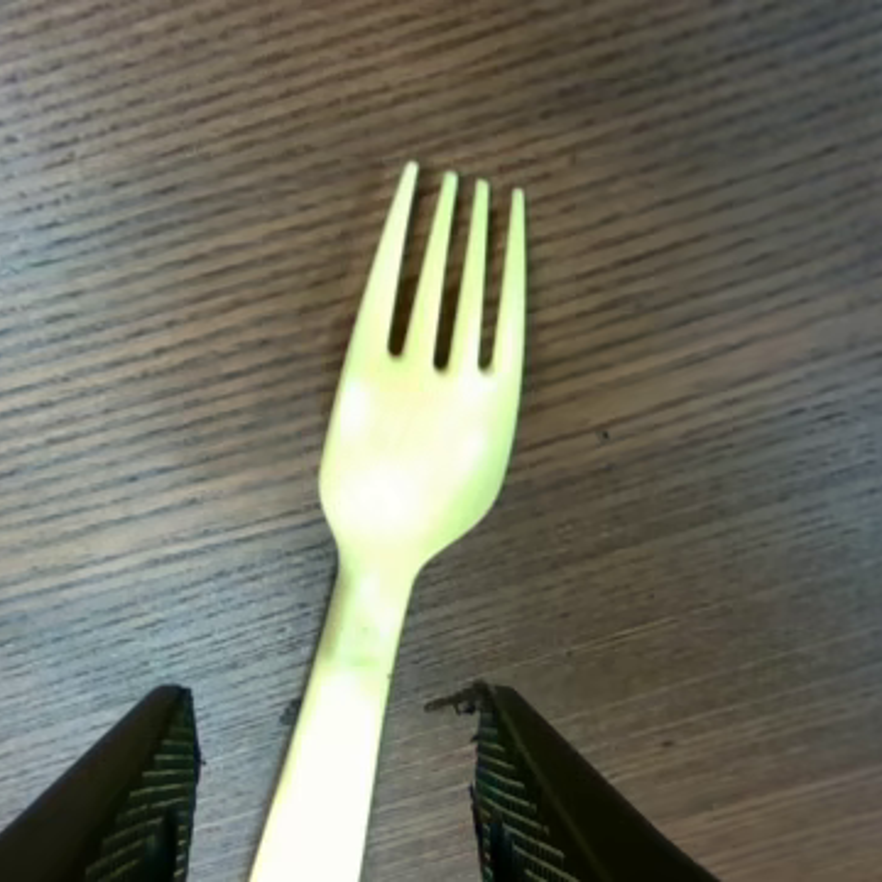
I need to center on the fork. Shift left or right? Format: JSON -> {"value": "right"}
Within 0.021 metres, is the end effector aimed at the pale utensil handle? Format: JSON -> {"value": false}
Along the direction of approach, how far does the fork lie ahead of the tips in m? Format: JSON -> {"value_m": 0.031}
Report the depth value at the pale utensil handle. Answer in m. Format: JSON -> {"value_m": 0.141}
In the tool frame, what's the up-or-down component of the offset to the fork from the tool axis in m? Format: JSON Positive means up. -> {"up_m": 0.019}
